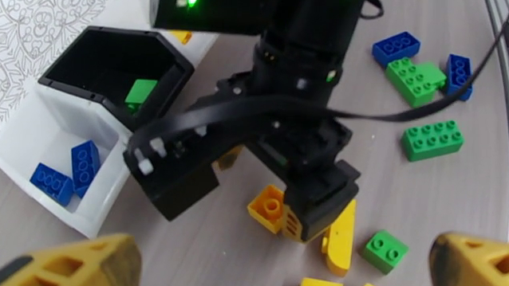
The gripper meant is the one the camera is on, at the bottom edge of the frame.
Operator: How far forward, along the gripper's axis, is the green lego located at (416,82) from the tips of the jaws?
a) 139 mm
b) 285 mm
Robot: b) 285 mm
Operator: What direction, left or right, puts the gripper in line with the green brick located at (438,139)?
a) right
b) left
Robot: a) right
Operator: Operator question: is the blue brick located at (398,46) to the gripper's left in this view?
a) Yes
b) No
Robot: b) No
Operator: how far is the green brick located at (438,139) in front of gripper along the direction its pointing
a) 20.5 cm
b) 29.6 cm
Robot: a) 20.5 cm
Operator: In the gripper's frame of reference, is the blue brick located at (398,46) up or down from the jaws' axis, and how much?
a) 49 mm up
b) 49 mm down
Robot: b) 49 mm down
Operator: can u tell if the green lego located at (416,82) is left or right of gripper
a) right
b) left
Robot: a) right
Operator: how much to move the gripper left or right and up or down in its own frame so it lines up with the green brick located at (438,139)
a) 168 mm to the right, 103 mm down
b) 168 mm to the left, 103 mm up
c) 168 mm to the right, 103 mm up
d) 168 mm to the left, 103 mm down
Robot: a) 168 mm to the right, 103 mm down
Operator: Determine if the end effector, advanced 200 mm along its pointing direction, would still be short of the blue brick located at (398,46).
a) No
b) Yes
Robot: b) Yes
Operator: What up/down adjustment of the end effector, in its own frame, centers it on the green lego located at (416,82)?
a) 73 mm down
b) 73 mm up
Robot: a) 73 mm down
